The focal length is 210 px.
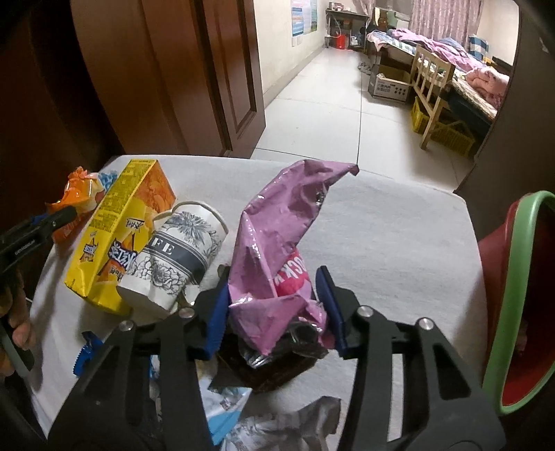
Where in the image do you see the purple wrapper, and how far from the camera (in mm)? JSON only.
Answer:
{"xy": [278, 243], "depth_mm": 115}

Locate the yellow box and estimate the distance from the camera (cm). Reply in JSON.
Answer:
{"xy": [118, 236], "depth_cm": 12.6}

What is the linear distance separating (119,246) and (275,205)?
11.9 cm

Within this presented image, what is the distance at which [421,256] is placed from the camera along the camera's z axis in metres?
0.155

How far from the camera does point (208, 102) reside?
49.8 cm

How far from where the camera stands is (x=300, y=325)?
84mm

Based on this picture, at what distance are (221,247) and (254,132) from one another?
2.677 ft

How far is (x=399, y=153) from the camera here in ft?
2.970

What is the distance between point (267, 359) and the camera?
3.52 inches

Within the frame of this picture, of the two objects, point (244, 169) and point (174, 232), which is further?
point (244, 169)

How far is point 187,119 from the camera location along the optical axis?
0.426 metres

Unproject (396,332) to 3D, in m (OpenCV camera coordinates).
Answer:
(0.047, 0.045, 0.064)

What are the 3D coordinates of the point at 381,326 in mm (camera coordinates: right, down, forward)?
(39, 40, 64)

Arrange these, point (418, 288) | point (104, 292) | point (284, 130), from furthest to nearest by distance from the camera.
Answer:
point (284, 130), point (418, 288), point (104, 292)

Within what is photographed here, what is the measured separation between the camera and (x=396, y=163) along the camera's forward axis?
86.3cm

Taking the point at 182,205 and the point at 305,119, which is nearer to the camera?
the point at 182,205

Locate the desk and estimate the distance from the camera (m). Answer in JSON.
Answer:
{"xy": [382, 226], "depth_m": 0.176}

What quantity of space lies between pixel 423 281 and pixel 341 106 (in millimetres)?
1331

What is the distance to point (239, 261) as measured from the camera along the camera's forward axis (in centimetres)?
10.8

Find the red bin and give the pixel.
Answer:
(520, 278)

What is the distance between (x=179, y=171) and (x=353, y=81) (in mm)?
1871
